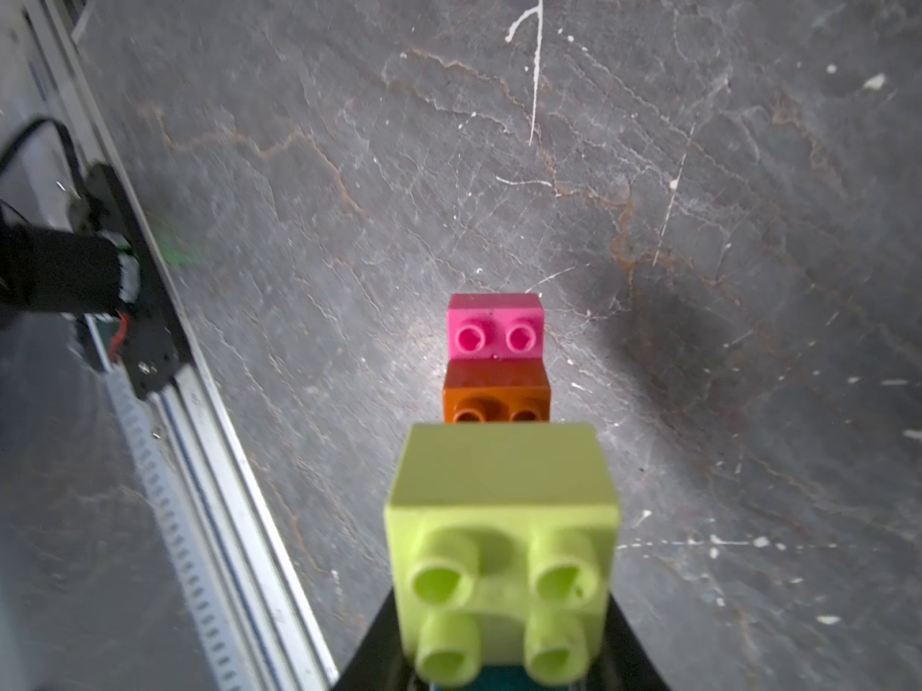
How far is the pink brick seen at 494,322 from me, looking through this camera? 0.123 meters
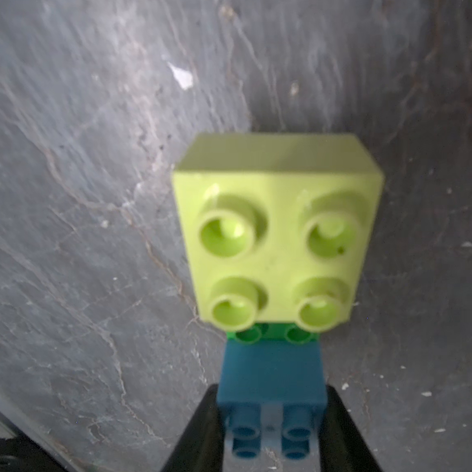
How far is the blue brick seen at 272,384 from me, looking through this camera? 0.081 meters
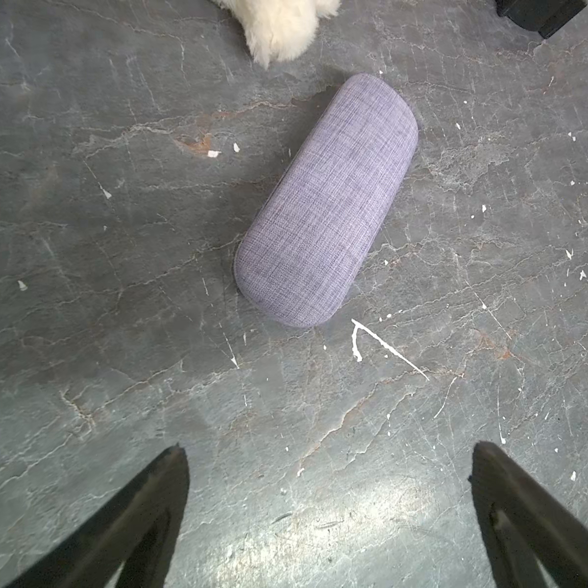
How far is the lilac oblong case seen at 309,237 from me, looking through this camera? 0.166 meters
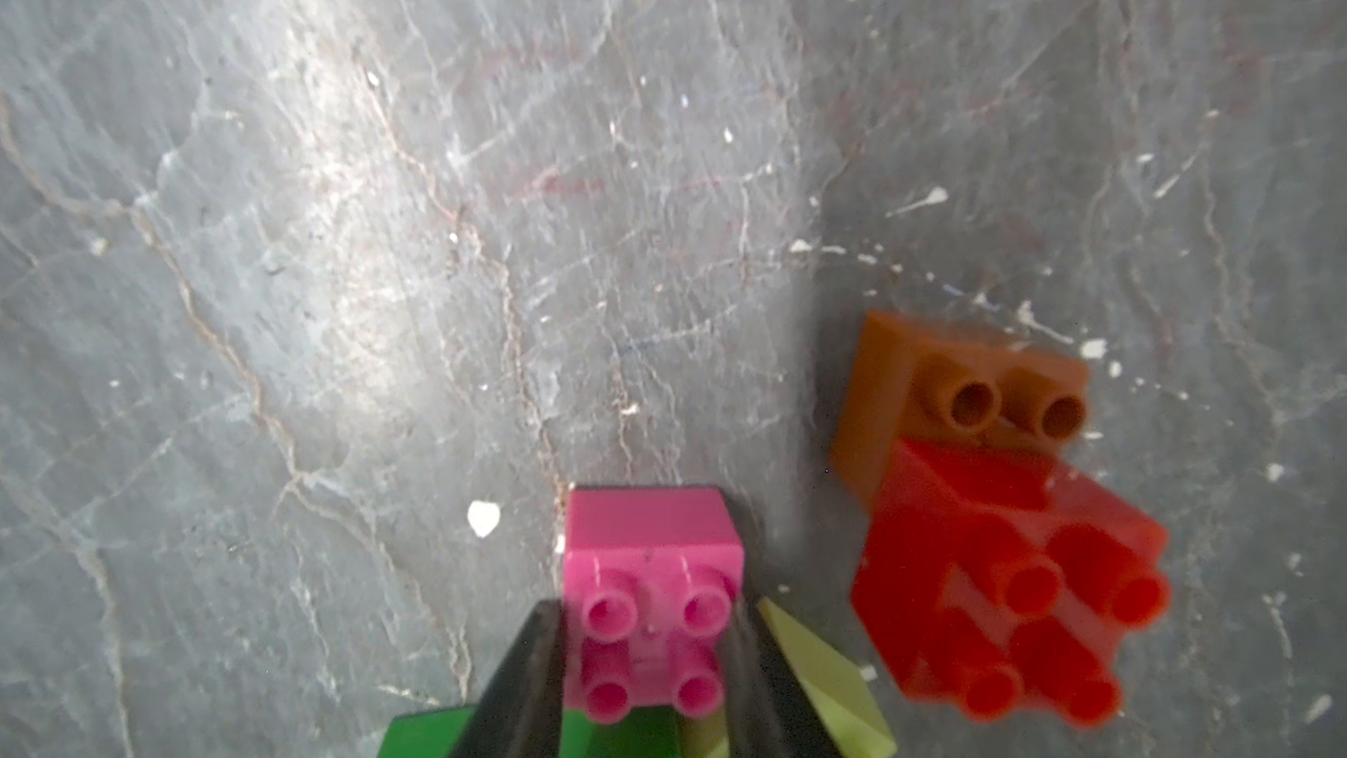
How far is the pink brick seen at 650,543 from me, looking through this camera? 0.092 meters
